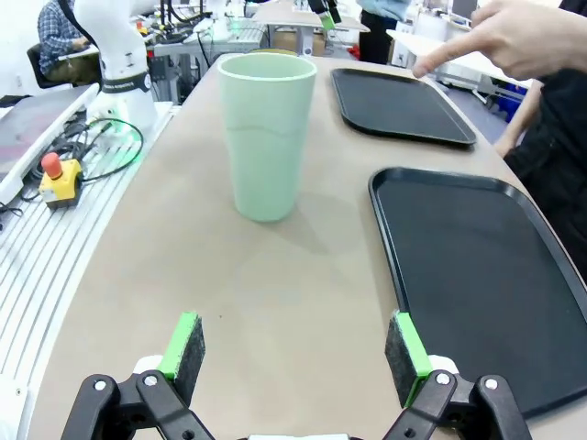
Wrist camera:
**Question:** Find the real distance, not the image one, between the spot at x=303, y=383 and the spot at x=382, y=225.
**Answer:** About 19.9 centimetres.

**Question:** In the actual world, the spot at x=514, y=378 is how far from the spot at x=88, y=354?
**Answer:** Roughly 37.0 centimetres.

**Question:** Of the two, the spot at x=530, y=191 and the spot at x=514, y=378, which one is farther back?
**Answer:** The spot at x=530, y=191 is deeper.

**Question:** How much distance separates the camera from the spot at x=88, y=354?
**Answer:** Close to 22.4 centimetres.

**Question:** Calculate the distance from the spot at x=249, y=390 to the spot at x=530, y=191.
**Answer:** Best guess: 58.0 centimetres.

